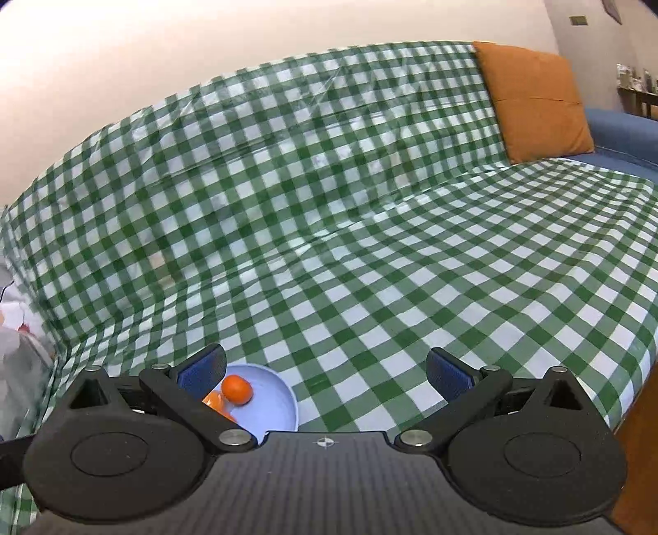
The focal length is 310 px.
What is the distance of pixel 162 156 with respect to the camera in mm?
566

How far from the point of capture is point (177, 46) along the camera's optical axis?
1.892ft

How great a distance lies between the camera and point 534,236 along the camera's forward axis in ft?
1.55

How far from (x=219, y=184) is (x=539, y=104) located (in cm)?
102.1

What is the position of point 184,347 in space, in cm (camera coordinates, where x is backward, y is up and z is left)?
(-46.6, -12.2, 23.8)

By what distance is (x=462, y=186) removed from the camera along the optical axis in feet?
2.30

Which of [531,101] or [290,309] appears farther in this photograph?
[531,101]

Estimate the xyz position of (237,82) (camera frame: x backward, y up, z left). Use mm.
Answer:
(-589, 443, 207)

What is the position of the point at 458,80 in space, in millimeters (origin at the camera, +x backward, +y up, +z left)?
(-735, 593, -402)

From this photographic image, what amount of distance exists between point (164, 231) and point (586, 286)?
78.8 centimetres

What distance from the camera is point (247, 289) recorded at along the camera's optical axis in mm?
565

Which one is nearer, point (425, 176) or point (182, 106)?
point (182, 106)

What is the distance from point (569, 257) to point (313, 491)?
0.54 metres

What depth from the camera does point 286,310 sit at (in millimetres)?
484

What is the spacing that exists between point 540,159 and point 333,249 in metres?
0.78

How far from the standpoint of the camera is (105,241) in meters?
0.55

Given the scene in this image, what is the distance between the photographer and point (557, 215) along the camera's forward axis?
1.652 feet

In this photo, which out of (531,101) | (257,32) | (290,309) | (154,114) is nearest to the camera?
(290,309)

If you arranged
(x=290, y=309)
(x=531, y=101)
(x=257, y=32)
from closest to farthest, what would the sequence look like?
(x=290, y=309)
(x=257, y=32)
(x=531, y=101)

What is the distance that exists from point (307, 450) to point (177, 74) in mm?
872

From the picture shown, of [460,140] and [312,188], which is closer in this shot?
[312,188]

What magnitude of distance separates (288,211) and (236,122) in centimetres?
24.1

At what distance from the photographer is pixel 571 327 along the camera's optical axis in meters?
0.28
